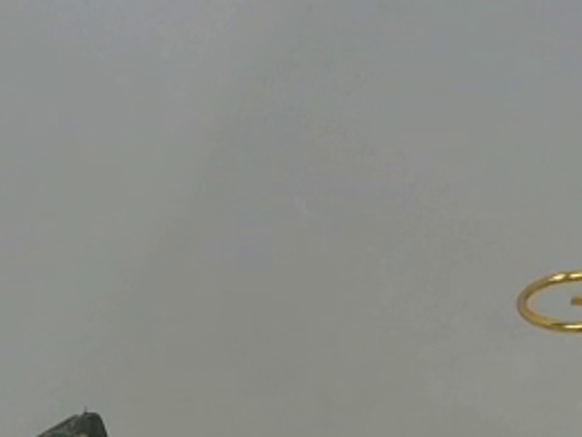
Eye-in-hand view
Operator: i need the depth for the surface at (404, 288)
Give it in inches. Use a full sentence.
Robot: The z-distance from the camera to the surface at (404, 288) is 20.4 inches.
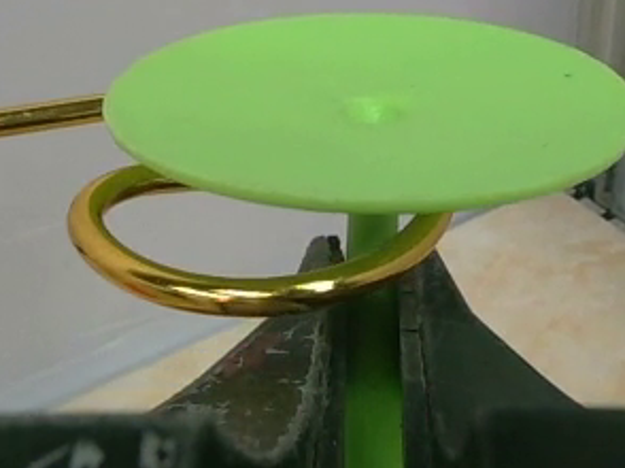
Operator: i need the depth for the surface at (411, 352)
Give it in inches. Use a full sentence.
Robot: The z-distance from the camera to the surface at (411, 352) is 3.9 inches.
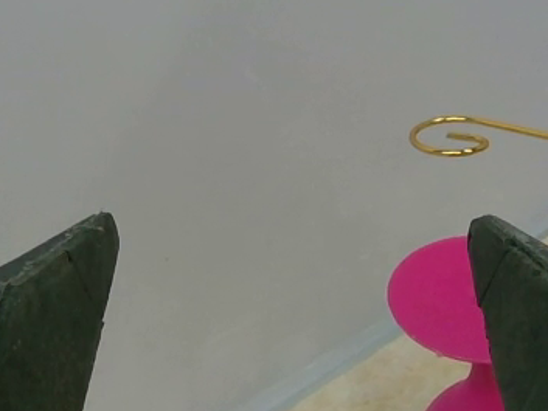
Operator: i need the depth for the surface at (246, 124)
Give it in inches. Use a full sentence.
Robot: The z-distance from the camera to the surface at (246, 124) is 19.0 inches.
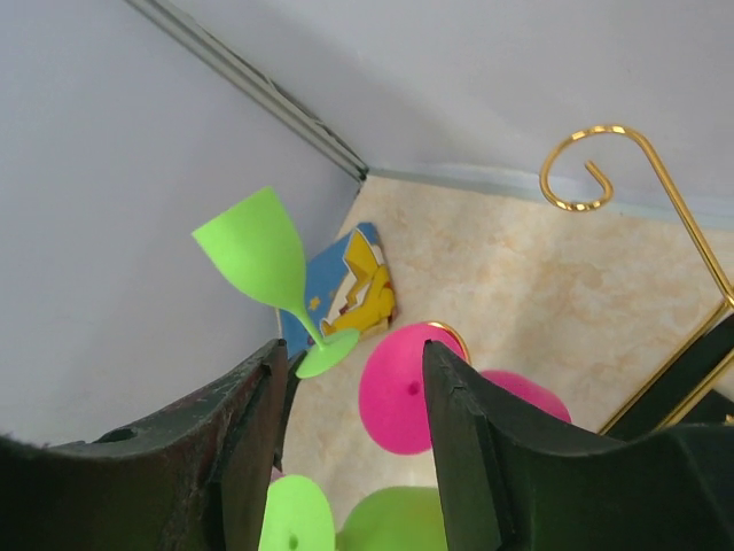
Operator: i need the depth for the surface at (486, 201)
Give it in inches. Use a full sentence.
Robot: The z-distance from the camera to the surface at (486, 201) is 25.4 inches.
